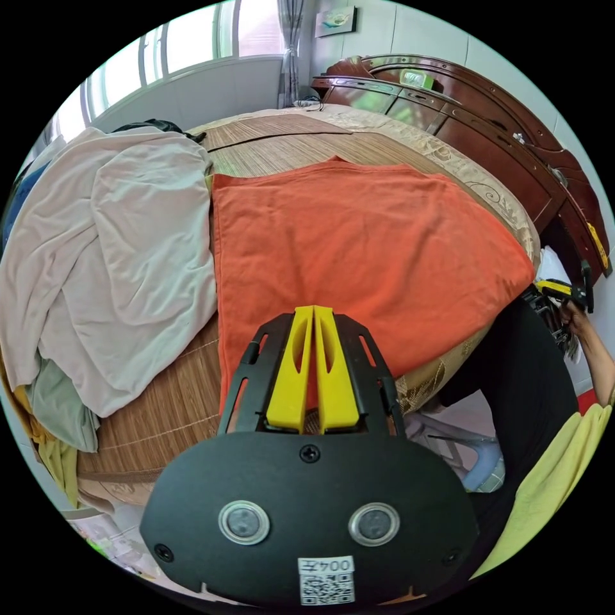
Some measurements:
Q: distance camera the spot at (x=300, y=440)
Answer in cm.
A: 4.9cm
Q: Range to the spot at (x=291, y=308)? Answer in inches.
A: 6.6in
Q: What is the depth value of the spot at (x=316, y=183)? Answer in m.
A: 0.269m
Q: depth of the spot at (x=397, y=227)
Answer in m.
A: 0.228m
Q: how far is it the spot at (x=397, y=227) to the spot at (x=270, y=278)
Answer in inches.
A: 7.8in
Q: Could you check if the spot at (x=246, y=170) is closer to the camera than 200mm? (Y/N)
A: N
